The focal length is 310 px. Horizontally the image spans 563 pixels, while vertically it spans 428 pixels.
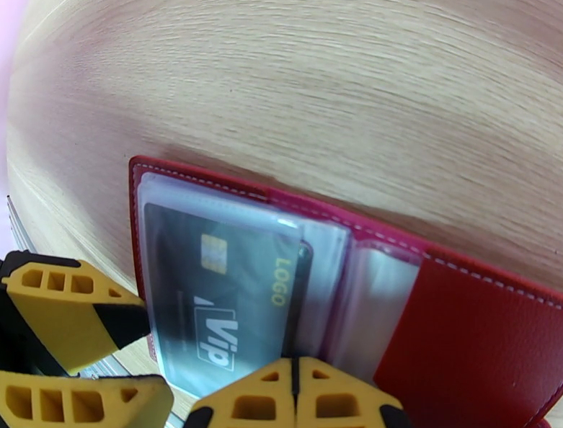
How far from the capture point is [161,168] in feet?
0.32

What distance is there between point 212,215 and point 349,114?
4.5 cm

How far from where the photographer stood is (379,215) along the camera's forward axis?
69mm

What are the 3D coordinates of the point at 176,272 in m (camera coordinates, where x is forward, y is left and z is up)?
(0.093, 0.034, -0.019)

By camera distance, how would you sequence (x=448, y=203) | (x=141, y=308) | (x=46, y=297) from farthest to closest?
1. (x=141, y=308)
2. (x=46, y=297)
3. (x=448, y=203)

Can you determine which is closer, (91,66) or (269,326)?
(269,326)

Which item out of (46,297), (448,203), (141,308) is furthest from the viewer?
(141,308)

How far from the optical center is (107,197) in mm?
132

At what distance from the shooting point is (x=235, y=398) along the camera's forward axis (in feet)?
0.21

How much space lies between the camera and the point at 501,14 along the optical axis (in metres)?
0.04

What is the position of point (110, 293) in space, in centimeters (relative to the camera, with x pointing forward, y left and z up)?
(10.2, 6.8, -3.1)

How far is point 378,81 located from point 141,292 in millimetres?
118

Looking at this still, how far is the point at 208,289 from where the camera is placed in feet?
0.29

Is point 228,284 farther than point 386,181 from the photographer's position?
Yes

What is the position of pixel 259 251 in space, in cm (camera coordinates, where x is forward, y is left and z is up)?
(8.0, 0.6, -1.0)

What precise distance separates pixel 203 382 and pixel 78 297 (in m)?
0.06

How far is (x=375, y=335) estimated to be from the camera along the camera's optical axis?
0.07 metres

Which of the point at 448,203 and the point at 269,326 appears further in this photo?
the point at 269,326

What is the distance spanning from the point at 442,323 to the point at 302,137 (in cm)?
5.9

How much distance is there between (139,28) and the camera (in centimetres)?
9.6

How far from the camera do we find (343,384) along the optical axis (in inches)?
2.74

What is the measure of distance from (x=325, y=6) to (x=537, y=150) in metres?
0.06

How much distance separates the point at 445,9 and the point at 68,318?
152mm
